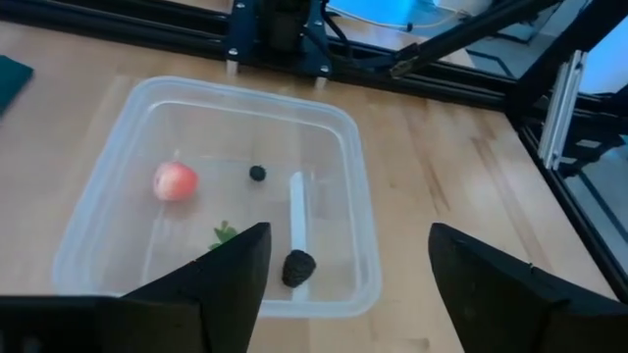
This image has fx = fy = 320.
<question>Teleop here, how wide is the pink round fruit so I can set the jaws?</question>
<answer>About 31 mm.</answer>
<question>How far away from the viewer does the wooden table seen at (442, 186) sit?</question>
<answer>That's 346 mm.</answer>
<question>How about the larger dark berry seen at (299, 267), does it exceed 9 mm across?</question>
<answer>Yes</answer>
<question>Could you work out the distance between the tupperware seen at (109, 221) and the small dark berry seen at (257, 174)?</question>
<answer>About 122 mm, straight-line.</answer>
